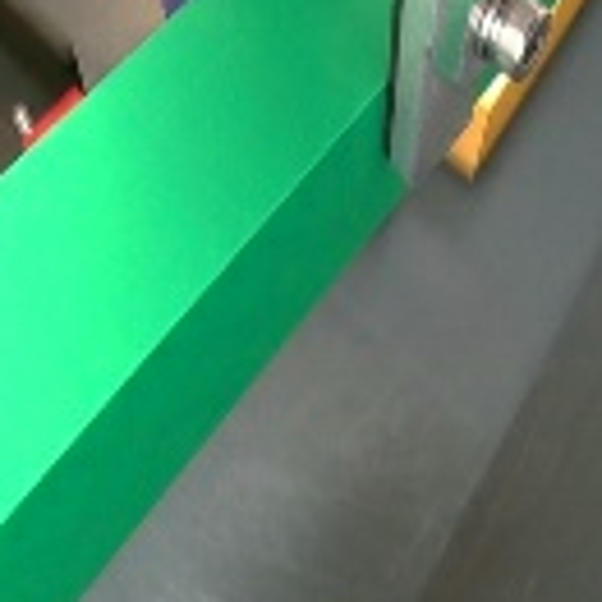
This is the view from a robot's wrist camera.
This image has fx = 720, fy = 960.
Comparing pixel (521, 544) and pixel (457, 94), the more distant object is pixel (521, 544).
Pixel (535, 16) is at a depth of 99 millimetres.
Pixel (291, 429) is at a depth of 362 millimetres.
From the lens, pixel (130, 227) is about 113 millimetres away.
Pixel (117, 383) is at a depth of 103 millimetres.
